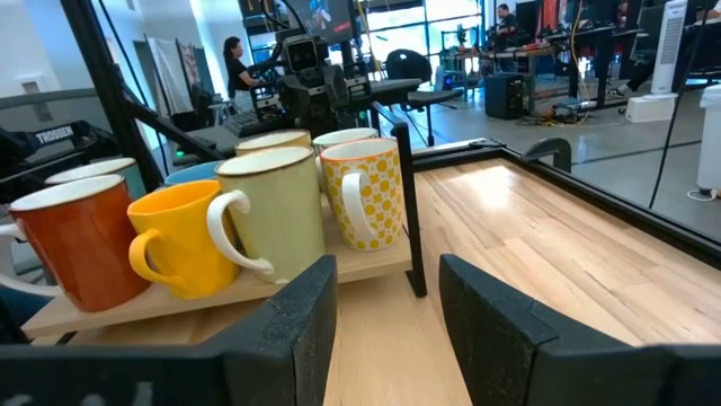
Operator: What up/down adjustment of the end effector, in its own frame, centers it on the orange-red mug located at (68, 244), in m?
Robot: down by 0.092 m
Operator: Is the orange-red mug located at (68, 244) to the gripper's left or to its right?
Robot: left
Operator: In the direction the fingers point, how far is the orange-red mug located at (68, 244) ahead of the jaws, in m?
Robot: about 0.198 m
